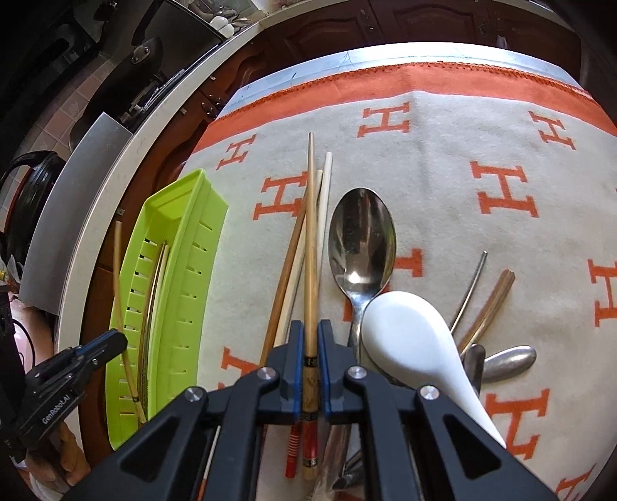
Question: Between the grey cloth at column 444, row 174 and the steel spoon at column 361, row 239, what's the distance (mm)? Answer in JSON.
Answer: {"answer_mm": 81}

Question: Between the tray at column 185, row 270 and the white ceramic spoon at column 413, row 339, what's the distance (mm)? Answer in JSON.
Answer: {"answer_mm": 162}

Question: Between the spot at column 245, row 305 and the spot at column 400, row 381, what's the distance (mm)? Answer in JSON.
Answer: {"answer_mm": 116}

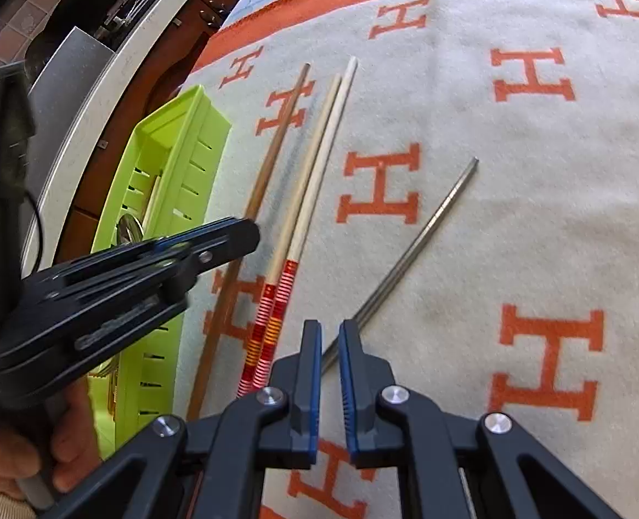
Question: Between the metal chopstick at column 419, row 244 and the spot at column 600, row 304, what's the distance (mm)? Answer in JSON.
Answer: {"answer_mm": 86}

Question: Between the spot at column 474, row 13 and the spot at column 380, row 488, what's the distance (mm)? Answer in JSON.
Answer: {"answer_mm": 283}

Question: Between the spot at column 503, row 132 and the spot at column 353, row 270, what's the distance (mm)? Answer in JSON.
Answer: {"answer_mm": 103}

